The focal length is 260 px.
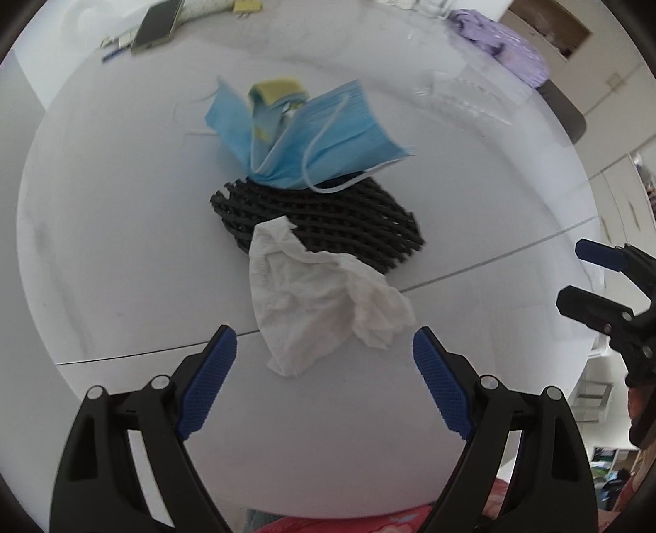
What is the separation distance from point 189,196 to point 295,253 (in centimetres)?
10.9

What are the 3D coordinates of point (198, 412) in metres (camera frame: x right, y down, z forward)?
(-0.043, 0.049, 0.068)

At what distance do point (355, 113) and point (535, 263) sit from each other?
275 mm

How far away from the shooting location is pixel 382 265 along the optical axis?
17.5 centimetres

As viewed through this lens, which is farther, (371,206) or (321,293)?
(371,206)

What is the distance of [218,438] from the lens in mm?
138

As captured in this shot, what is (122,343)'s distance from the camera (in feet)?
0.45

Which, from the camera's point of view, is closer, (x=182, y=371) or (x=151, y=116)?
(x=182, y=371)

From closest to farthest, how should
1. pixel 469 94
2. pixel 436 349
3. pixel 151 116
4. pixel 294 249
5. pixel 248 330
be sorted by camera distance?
pixel 436 349
pixel 294 249
pixel 248 330
pixel 151 116
pixel 469 94

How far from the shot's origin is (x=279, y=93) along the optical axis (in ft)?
0.38

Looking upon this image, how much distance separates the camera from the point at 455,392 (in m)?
0.07

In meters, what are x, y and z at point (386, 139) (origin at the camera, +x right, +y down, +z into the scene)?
(0.035, -0.074, 0.135)

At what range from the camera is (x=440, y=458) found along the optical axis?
0.535ft

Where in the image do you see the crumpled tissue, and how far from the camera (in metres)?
(321, 303), 0.144 metres

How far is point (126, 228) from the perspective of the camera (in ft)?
0.51

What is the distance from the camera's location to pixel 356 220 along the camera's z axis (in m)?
0.17

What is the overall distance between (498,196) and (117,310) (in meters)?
0.39

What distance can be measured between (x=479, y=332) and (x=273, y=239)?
0.19 metres
